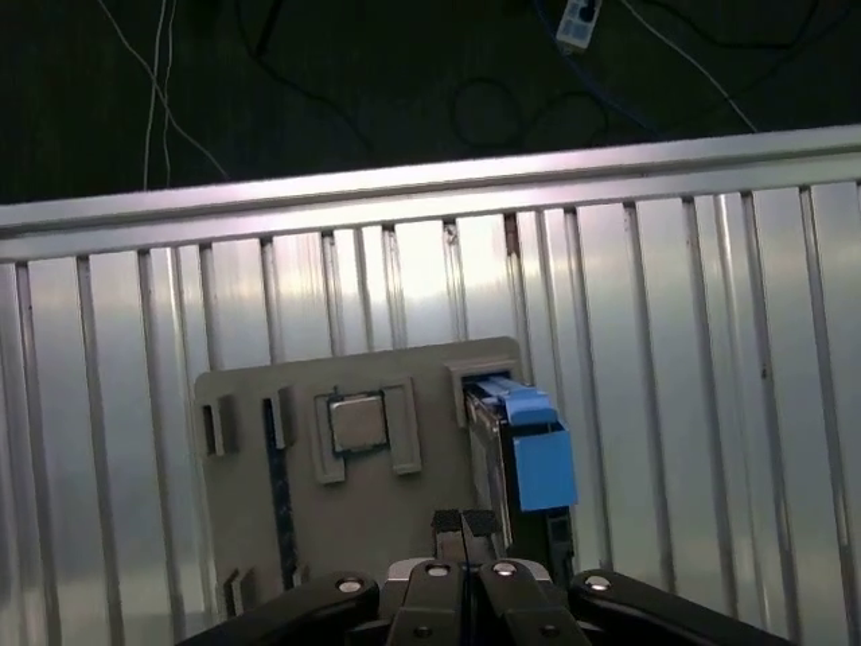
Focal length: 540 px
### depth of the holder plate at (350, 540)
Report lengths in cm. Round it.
33 centimetres

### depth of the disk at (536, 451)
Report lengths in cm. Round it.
19 centimetres

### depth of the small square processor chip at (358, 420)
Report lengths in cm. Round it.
33 centimetres

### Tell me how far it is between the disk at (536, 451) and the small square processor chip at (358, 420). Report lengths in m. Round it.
0.16 metres

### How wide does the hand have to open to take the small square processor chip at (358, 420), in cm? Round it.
3 centimetres

